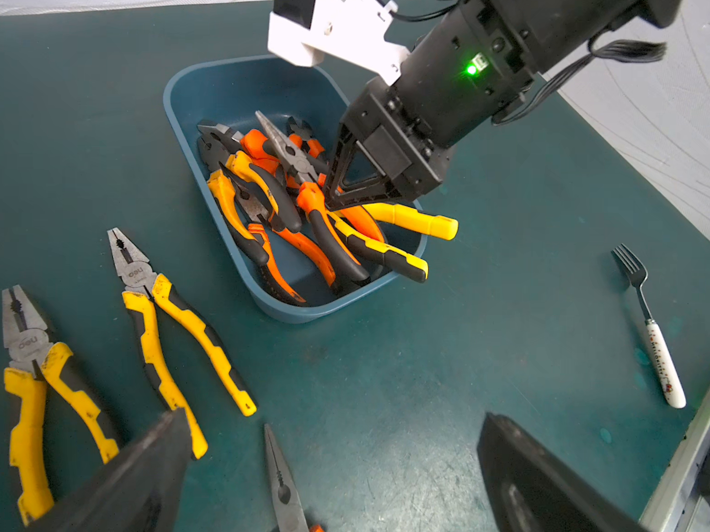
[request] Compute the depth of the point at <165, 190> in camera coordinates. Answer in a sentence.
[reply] It's about 27.8 centimetres away.
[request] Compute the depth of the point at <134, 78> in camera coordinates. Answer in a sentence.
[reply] It's about 31.9 centimetres away.
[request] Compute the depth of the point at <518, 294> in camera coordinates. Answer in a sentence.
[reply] It's about 35.4 centimetres away.
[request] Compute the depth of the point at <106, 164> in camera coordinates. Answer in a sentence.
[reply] It's about 27.0 centimetres away.
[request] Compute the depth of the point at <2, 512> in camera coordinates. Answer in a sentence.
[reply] It's about 17.0 centimetres away.
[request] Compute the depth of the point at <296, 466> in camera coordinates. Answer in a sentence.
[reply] It's about 22.5 centimetres away.
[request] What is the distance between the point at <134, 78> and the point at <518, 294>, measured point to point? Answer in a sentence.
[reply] It comes to 47.9 centimetres.
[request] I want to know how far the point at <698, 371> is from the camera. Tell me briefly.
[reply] About 38.7 centimetres.
